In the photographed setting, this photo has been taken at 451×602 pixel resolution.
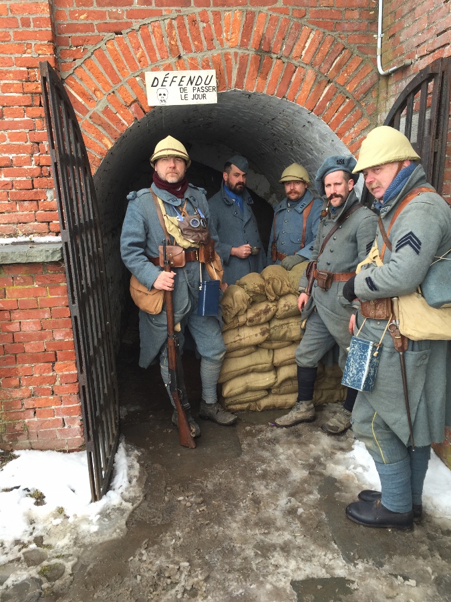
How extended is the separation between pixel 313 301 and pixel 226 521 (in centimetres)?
181

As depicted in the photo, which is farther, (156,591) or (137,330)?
(137,330)

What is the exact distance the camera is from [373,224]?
3.23 metres

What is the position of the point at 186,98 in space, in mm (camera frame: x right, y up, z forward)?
(-306, 1570, 3461)

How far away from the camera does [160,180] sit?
342 cm

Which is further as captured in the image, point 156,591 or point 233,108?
point 233,108

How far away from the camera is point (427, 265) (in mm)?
2135

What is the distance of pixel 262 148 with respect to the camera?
225 inches

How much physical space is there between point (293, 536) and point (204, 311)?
5.40 feet

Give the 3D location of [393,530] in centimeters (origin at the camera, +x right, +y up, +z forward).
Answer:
(98, -133, 259)

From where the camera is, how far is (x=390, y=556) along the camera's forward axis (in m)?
2.40

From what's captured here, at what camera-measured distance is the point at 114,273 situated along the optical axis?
226 inches

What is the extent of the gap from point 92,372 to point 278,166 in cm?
395

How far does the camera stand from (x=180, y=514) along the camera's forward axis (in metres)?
2.78

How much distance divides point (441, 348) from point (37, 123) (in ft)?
9.59

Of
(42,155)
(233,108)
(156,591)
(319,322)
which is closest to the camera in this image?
(156,591)

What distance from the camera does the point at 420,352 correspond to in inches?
90.4

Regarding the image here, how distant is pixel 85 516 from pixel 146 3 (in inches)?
140

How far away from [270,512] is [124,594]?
98 cm

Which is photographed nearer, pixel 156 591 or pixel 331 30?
pixel 156 591

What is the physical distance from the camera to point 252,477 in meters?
3.12

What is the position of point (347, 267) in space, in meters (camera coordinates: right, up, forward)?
(0.92, 0.26, 3.38)

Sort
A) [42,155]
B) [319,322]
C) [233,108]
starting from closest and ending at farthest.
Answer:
[42,155] → [319,322] → [233,108]
